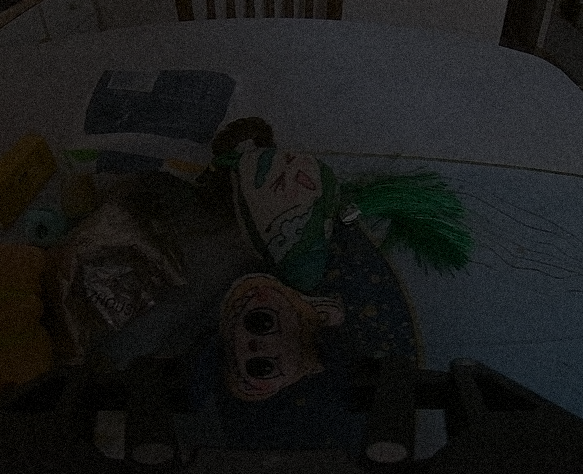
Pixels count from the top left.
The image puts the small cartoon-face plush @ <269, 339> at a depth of 5.1 in.
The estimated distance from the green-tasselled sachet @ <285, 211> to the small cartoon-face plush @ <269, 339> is 2.6 in.
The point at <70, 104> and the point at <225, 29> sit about 8.1 in from each other.
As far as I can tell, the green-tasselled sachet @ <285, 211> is 7.1 in from the camera.
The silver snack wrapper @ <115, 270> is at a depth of 6.5 in.
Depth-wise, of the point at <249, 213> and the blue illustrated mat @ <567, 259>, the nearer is the point at <249, 213>.
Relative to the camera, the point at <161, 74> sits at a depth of 8.7 in.
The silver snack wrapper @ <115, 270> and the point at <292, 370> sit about 3.6 in from each other.
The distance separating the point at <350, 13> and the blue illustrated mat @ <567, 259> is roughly 40.6 in.
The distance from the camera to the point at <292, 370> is 5.2 in.
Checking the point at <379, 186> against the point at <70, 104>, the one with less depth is the point at <379, 186>.
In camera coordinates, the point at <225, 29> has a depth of 16.8 in.
